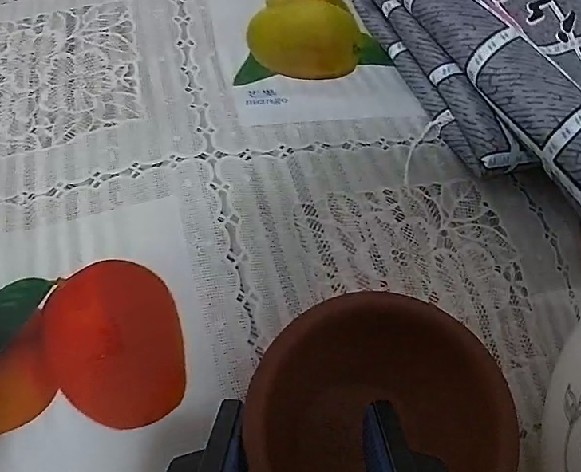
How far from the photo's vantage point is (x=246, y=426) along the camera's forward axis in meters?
0.104

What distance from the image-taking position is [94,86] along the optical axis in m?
0.181

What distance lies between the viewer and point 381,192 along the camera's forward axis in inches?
6.98

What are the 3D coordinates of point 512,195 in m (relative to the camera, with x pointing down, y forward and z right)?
(-0.018, 0.187, 0.091)

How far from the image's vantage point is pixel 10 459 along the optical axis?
0.111 m

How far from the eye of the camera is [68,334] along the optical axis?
0.132 meters

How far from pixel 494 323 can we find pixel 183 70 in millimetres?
155

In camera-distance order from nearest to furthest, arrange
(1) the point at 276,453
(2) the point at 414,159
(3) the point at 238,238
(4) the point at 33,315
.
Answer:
(1) the point at 276,453 < (4) the point at 33,315 < (3) the point at 238,238 < (2) the point at 414,159

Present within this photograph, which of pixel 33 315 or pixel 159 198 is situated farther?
pixel 159 198

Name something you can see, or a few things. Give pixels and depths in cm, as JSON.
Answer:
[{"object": "desk", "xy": [171, 184], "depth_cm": 16.4}]

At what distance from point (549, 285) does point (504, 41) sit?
9.5 centimetres

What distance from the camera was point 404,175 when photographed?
0.603 feet

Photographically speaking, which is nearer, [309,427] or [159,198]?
[309,427]

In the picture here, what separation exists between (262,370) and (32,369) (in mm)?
71

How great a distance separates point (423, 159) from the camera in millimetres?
190

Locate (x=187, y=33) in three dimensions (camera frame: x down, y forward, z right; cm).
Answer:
(-9.2, 20.5, -4.6)

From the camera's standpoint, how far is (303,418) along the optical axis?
0.409ft
